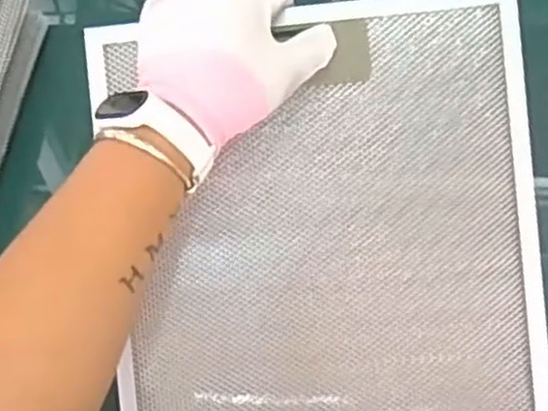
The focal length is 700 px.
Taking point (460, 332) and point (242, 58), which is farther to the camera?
point (460, 332)

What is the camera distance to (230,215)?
1.529 ft

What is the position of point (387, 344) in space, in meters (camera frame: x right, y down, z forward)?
(0.076, 0.094, 0.476)

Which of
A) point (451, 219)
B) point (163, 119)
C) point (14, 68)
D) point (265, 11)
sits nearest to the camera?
point (163, 119)

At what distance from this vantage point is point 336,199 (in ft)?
1.539

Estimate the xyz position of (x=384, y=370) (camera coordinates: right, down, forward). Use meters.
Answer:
(0.074, 0.112, 0.478)

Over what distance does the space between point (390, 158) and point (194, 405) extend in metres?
0.210

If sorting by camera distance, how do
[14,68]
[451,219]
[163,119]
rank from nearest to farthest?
[163,119] → [451,219] → [14,68]

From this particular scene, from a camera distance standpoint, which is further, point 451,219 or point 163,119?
point 451,219

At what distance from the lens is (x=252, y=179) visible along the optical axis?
18.27 inches

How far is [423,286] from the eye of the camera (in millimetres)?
470

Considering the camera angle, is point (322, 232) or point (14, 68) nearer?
point (322, 232)

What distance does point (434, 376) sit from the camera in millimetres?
473

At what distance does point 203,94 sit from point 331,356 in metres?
0.204

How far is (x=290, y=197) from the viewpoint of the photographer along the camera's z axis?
0.469 meters

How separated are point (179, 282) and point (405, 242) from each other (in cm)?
15.2

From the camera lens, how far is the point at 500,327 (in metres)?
0.464

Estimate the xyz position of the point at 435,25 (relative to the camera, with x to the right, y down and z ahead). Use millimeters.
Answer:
(104, -116, 466)

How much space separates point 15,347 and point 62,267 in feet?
0.140

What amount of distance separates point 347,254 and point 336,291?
0.026 m

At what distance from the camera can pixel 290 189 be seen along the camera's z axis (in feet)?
1.535

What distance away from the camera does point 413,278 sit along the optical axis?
47.0 cm

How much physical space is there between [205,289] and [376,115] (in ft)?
0.526
